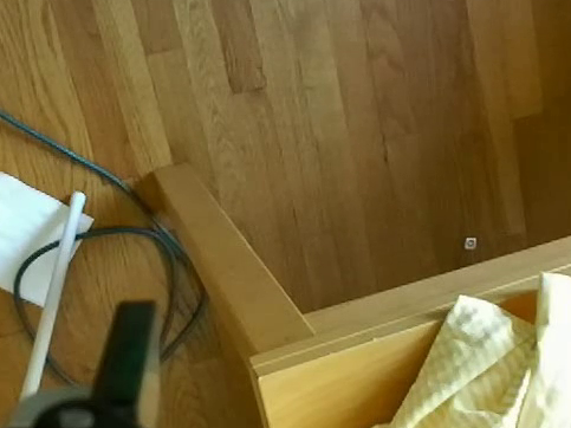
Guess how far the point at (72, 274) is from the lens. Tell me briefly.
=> It's about 1.32 m away.
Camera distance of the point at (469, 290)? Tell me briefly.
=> Approximately 0.69 m.
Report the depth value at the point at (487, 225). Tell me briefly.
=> I'd estimate 1.50 m.
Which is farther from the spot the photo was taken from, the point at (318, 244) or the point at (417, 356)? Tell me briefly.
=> That would be the point at (318, 244).
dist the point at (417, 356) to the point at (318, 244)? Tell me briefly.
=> 0.77 m or so.
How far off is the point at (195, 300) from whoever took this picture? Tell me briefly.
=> I'd say 1.38 m.
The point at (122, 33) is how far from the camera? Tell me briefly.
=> About 1.25 m.
